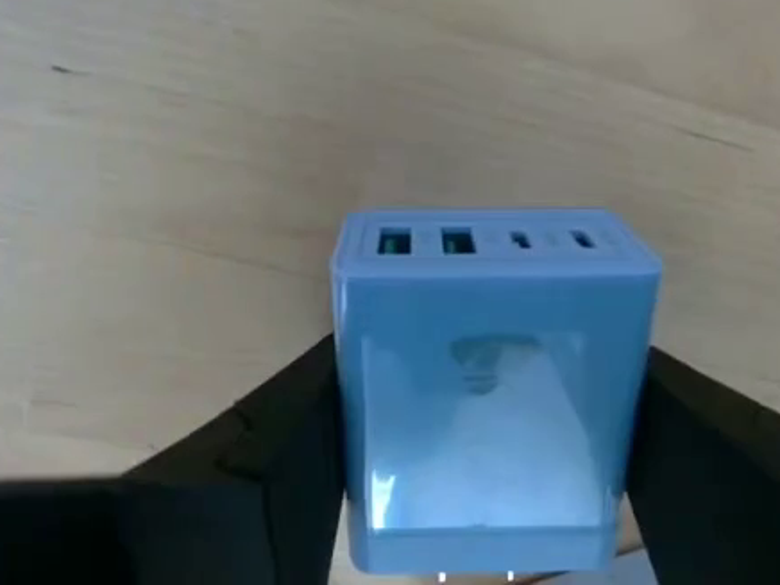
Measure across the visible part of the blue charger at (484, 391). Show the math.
True span ≈ 4.0 cm
Opposite edges: (342, 391), (637, 391)
Apparent span = 637 − 342 = 295 px
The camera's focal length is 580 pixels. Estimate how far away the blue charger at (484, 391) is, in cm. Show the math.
Distance = focal length × true span ÷ apparent span = 580 × 4.0 ÷ 295 = 7.9 cm
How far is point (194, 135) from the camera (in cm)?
8.6
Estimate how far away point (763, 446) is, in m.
0.064
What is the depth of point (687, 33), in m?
0.085
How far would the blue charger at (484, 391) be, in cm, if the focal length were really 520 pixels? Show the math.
Distance = focal length × true span ÷ apparent span = 520 × 4.0 ÷ 295 = 7.1 cm
